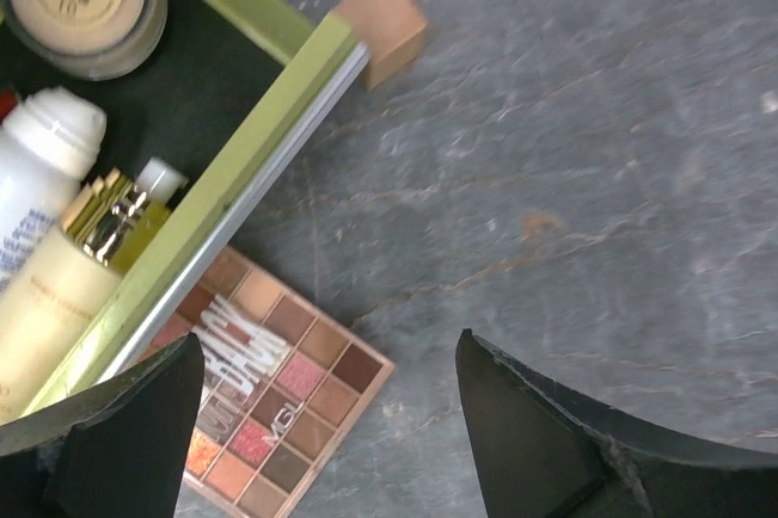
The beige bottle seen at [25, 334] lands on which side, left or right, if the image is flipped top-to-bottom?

left

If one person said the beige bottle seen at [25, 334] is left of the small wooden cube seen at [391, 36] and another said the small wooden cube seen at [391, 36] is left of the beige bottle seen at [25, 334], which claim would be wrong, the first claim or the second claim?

the second claim

